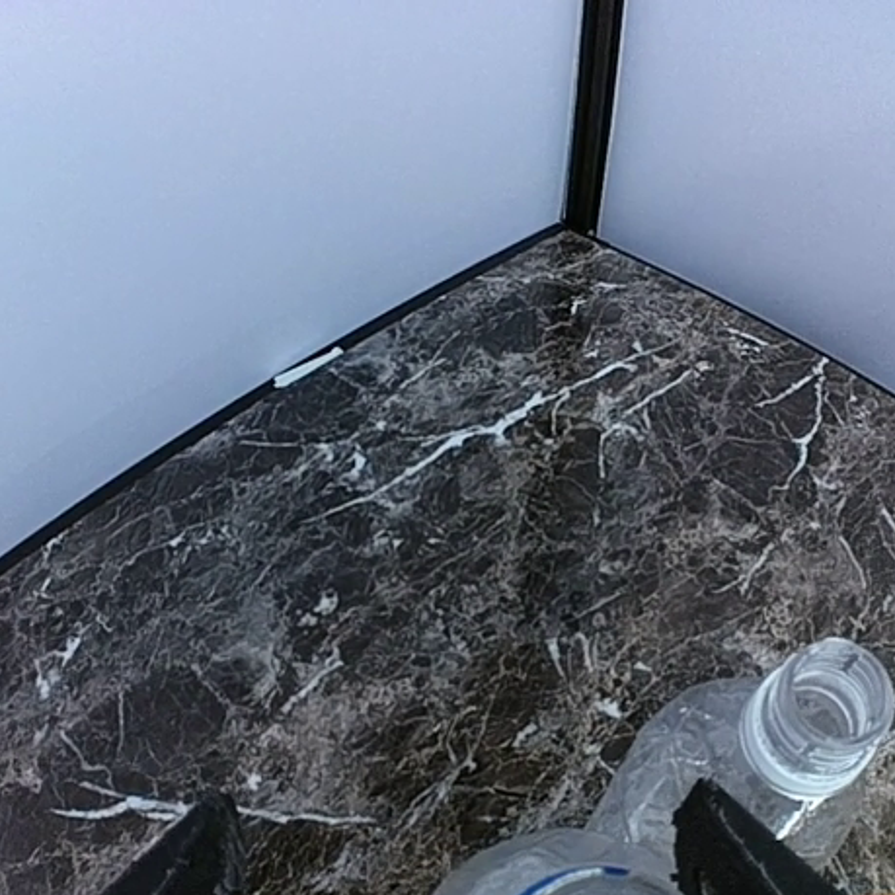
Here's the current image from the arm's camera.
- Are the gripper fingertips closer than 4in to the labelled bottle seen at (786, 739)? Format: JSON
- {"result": true}
